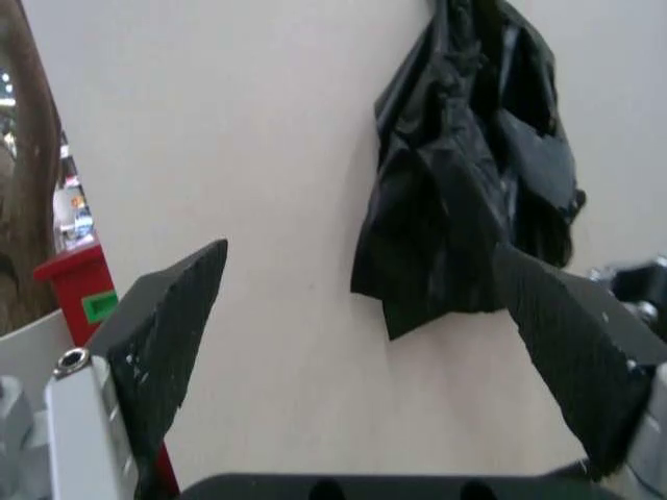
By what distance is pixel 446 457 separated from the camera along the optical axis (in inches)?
25.95

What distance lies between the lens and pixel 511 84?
1.369 feet

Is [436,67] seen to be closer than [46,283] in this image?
Yes

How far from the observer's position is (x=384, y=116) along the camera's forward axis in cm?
44.5

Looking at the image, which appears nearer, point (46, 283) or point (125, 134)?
point (125, 134)

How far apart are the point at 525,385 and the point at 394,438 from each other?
27.3 centimetres

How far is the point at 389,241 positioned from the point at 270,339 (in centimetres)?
21.9

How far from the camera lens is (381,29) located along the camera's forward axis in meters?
0.467

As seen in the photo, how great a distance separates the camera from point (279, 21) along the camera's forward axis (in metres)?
0.441

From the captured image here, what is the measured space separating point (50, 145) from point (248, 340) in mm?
567

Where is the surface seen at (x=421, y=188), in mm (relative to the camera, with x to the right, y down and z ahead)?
(124, -65, 462)

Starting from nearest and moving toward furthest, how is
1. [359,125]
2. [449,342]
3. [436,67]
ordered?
1. [436,67]
2. [359,125]
3. [449,342]

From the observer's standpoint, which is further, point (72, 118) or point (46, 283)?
point (46, 283)

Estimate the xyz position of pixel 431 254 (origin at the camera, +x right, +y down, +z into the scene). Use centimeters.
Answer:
(15.3, 0.4, 50.8)

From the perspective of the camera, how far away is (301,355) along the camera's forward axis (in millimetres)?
551

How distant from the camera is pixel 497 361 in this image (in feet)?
2.068

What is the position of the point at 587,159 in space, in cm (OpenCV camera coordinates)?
(43.7, -11.7, 57.0)

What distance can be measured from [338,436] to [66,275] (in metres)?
0.530

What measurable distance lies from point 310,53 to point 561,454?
30.97 inches

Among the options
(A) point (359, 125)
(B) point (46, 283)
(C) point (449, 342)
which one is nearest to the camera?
(A) point (359, 125)

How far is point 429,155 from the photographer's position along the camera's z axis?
0.394 m

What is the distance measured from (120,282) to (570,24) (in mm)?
730

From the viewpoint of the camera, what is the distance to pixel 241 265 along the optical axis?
1.643ft
